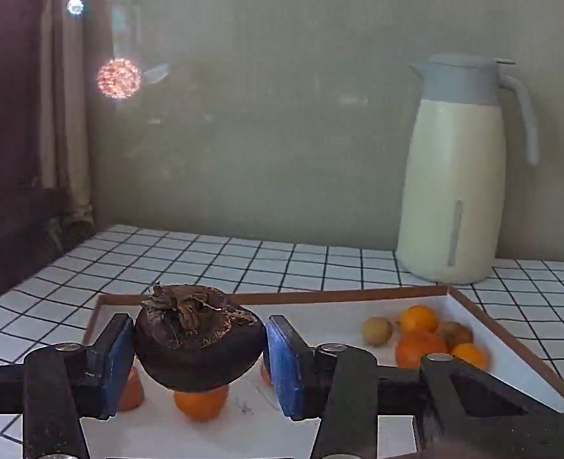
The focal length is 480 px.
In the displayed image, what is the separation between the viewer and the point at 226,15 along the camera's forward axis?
0.670m

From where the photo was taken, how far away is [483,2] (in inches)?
24.02

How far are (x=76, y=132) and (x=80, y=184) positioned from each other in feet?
0.281

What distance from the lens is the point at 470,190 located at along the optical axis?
0.547m

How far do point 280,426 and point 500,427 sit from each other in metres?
0.274

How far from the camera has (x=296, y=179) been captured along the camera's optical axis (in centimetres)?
72.1

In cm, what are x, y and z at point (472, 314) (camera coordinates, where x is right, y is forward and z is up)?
(17.7, 42.0, -7.8)

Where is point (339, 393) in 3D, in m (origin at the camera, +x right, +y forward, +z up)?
(0.011, 0.088, -0.030)

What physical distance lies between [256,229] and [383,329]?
360 mm

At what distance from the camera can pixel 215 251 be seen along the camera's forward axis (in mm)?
659

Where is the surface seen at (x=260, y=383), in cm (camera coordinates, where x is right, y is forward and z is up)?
(-1.4, 36.8, -12.0)

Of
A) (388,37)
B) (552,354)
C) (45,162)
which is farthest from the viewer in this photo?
(45,162)

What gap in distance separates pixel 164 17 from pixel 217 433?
2.003ft

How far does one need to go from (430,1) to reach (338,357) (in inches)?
25.99

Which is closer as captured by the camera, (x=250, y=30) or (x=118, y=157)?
(x=250, y=30)

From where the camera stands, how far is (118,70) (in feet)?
2.343

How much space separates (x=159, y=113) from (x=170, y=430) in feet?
1.769

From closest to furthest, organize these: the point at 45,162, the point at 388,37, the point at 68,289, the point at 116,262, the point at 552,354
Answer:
the point at 552,354, the point at 68,289, the point at 116,262, the point at 388,37, the point at 45,162

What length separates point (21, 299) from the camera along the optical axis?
1.523 ft

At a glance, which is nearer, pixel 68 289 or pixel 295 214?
pixel 68 289

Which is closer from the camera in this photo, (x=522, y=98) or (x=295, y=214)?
(x=522, y=98)

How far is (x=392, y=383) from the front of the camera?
3.87 inches

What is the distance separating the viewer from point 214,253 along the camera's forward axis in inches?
25.64
